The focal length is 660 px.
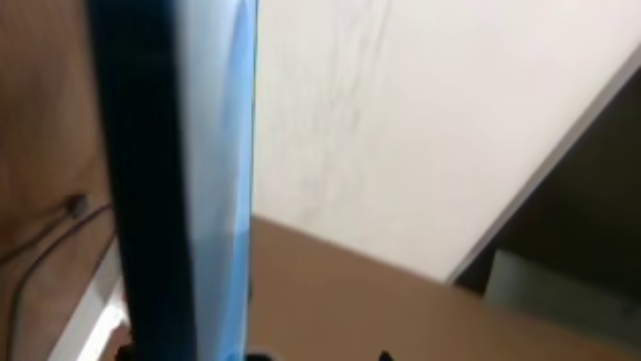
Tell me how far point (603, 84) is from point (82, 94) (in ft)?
1.43

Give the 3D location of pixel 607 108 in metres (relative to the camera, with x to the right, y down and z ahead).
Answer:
(0.259, -0.066, 0.617)

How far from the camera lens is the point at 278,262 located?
1.03 metres

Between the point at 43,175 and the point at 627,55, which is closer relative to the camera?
the point at 43,175

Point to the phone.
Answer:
(185, 110)

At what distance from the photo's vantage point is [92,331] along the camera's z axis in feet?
1.78

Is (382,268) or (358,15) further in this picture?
(382,268)

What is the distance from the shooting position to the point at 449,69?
2.067 ft

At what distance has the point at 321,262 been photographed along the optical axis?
1041mm

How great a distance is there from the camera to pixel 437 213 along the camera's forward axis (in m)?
0.87

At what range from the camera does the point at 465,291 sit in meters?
1.06

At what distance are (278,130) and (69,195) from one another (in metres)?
0.39

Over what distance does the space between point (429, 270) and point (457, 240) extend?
5.17 inches

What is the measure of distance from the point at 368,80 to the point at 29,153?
38.2 cm

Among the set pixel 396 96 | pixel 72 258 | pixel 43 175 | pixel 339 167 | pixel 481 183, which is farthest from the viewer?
pixel 339 167

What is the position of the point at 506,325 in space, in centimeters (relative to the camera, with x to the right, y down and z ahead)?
(28.7, 22.6, 105.4)

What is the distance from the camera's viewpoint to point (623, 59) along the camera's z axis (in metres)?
0.56

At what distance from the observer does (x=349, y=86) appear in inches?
27.49
